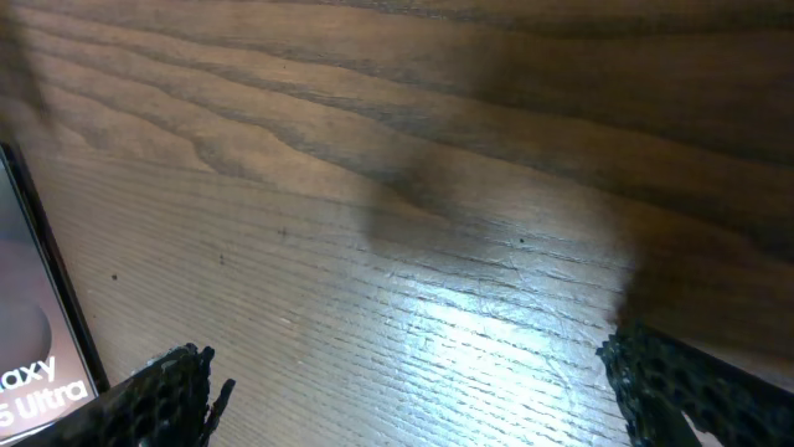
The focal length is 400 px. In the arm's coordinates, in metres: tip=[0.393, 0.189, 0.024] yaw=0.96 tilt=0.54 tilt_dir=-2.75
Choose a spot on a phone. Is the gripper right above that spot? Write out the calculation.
Phone: pixel (53, 378)
Where the gripper would land: (443, 319)
Offset right in the picture ≈ -0.226 m
Offset up in the picture ≈ -0.073 m
Picture right, in the arm's axes = (cos(yaw), sin(yaw)) = (cos(0.96), sin(0.96)) = (0.574, 0.819)
Picture up, in the arm's axes = (-sin(yaw), cos(yaw)) = (-0.819, 0.574)
Move = offset right × picture right + offset up × picture up = -0.226 × (0.574, 0.819) + (-0.073) × (-0.819, 0.574) = (-0.070, -0.227) m
New position = tip + move = (0.393, 0.189) + (-0.070, -0.227) = (0.323, -0.038) m
Length of the move = √((-0.070)² + (-0.227)²) = 0.238 m
Lined up (within 0.02 m)? 0.238 ≥ 0.02, so no
